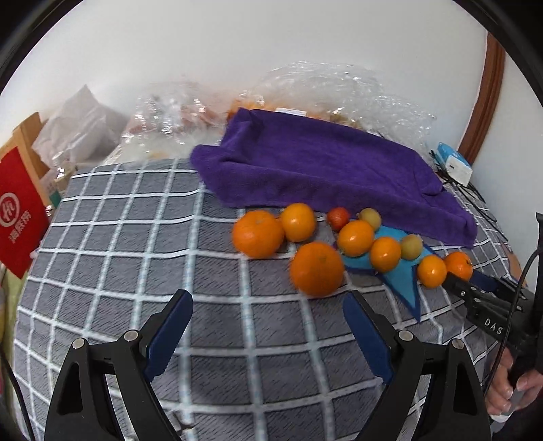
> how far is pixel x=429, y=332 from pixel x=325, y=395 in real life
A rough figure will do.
0.11m
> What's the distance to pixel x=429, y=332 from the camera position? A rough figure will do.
0.13m
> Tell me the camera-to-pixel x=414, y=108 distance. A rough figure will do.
0.32m
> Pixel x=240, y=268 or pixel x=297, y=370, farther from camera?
pixel x=240, y=268
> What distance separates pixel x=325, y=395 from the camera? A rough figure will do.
0.10m
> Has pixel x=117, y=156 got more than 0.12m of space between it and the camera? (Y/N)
Y
